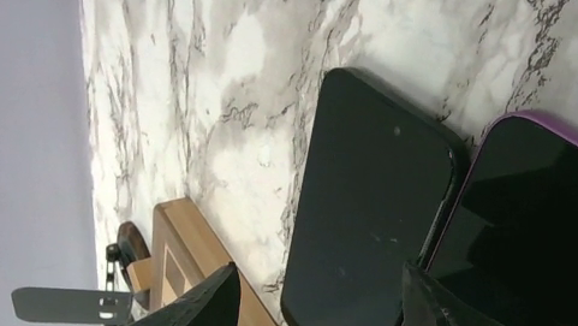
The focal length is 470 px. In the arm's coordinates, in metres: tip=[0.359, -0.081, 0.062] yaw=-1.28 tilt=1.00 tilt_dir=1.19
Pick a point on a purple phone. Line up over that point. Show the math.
Purple phone: pixel (576, 248)
Going straight down, the gripper lands at: (405, 246)
Offset right in the picture ~ 0.061 m
Offset up in the picture ~ 0.017 m
Picture right, in the arm's axes = (cos(yaw), sin(yaw)) = (cos(-1.28), sin(-1.28)) = (0.287, -0.958)
Picture up, in the arm's axes = (-sin(yaw), cos(yaw)) = (0.958, 0.287)
Move = offset right * picture right + offset up * picture up = 0.061 * (0.287, -0.958) + 0.017 * (0.958, 0.287) = (0.034, -0.054) m
Goal = tip + move = (0.359, -0.081) + (0.034, -0.054) = (0.393, -0.135) m
Distance to move = sqrt(0.034**2 + (-0.054)**2) = 0.064 m
Lined up to begin with (within 0.02 m)? 0.064 >= 0.02, so no
